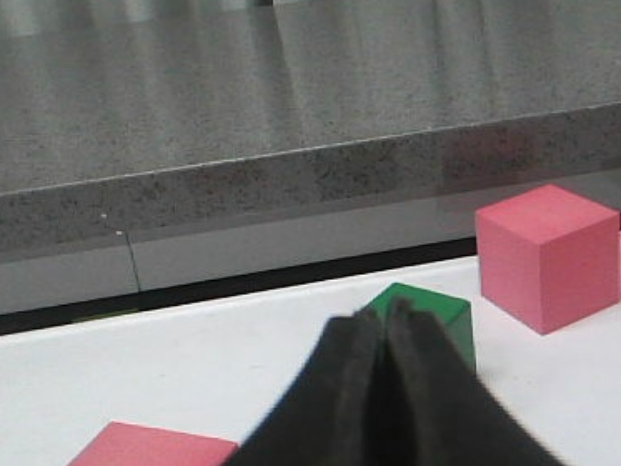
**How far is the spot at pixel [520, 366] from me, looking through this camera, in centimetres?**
44.5 cm.

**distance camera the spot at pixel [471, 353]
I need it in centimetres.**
42.6 cm.

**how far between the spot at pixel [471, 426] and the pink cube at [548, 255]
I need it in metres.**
0.378 m.

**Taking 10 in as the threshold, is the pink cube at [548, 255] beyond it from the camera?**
Yes.

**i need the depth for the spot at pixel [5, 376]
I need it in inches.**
20.5 in.

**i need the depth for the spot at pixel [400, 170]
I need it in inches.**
20.9 in.

